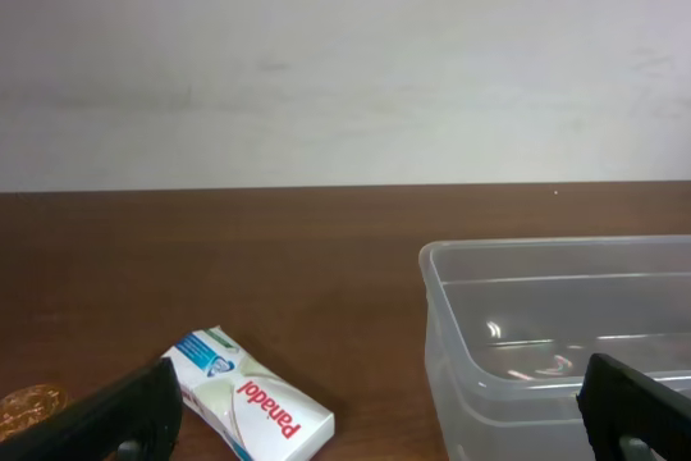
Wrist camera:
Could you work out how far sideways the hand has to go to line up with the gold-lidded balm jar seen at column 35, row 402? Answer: left: 18.9 centimetres
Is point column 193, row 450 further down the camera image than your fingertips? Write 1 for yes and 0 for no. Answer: 1
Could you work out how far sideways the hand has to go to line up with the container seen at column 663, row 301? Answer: right: 23.3 centimetres
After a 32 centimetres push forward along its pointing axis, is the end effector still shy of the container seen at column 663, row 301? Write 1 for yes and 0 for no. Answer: 0
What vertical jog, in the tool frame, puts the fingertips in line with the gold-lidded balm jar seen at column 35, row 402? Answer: down: 10.9 centimetres
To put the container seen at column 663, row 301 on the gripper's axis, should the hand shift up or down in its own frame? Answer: down
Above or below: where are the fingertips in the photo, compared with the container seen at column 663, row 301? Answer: below
